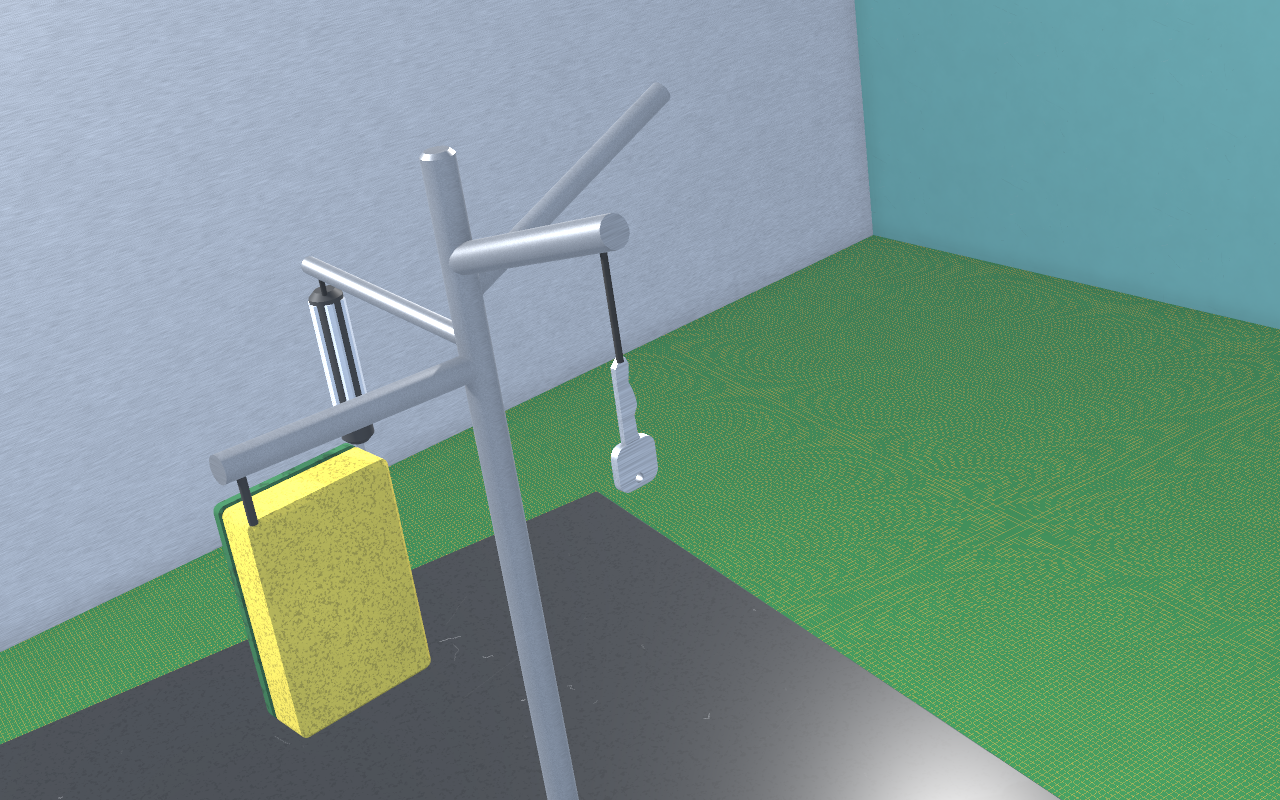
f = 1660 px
Between the spot at pixel (1207, 10) and the screwdriver @ (339, 353), the distance is 282.8 cm.
Comparing how far the sponge @ (325, 587) and the screwdriver @ (339, 353) are from the camera, the nearer is the sponge.
The camera sees the spot at pixel (291, 432) at a depth of 62.0 cm.
Ranking the spot at pixel (250, 554) and the spot at pixel (1222, 37) by depth, the farther comes out as the spot at pixel (1222, 37).
Between the spot at pixel (1207, 10) and the key @ (633, 444), the object deeper in the scene is the spot at pixel (1207, 10).
